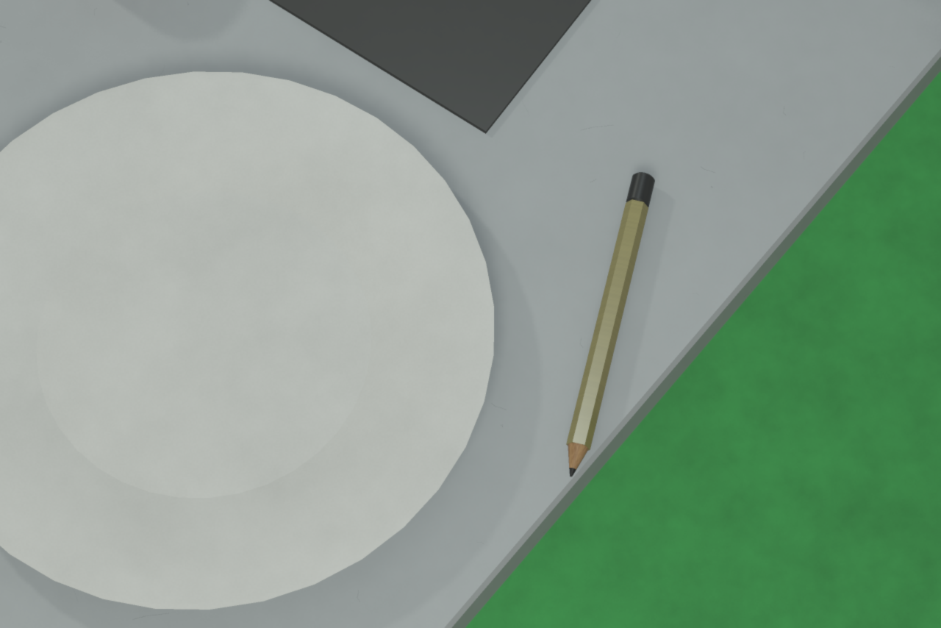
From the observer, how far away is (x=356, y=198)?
3.480 feet

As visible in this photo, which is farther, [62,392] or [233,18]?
[233,18]

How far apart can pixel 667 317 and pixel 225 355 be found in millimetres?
196

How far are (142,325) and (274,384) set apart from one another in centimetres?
6.6

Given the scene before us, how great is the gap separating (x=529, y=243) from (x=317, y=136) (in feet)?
0.353

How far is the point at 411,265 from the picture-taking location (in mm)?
1046

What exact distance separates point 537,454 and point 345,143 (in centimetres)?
16.9

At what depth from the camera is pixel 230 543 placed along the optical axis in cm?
99.3

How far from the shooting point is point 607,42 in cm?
110.7

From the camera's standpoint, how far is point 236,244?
1.058 m

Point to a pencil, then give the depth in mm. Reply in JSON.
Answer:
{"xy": [609, 319], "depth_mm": 1037}

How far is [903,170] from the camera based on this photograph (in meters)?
2.107

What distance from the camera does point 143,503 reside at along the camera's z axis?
39.59 inches

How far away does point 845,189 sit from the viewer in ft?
6.888

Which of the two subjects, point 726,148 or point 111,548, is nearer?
point 111,548

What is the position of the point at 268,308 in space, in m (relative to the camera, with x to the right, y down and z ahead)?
(-0.089, -0.002, 1.045)

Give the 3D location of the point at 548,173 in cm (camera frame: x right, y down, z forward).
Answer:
(3.6, -6.4, 107.8)
